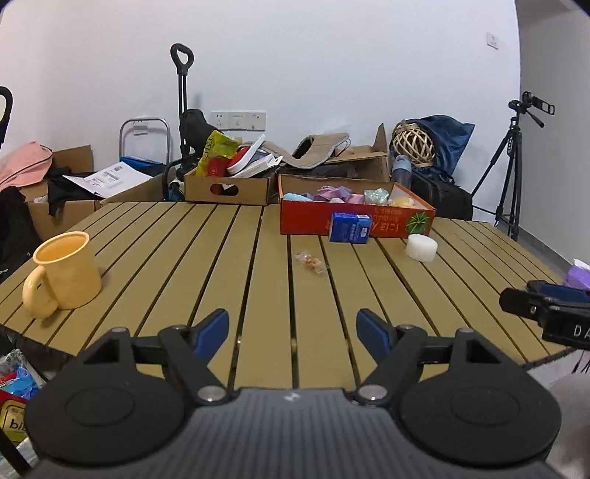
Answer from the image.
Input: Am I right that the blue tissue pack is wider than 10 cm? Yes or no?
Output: no
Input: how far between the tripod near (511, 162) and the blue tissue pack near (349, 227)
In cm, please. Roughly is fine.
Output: 101
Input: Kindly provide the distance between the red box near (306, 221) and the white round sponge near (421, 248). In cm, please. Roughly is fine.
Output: 22
